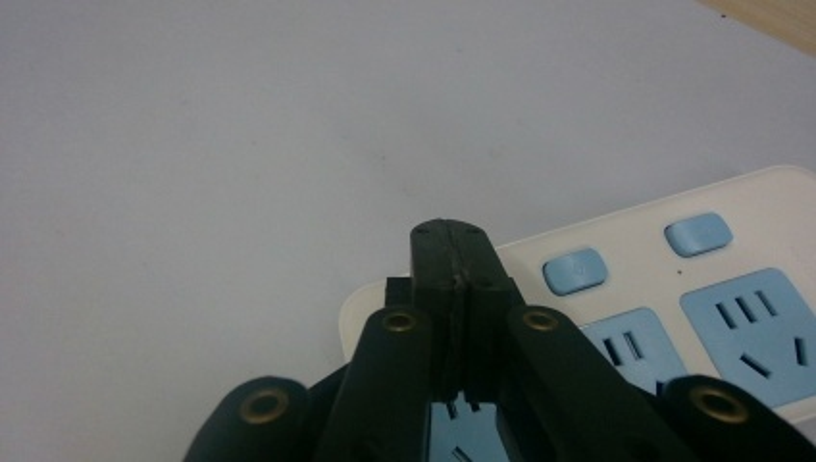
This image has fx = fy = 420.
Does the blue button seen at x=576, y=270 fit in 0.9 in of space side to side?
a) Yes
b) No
a

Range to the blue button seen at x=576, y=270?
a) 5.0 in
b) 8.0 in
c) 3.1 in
a

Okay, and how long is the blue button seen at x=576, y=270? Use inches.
0.7 in

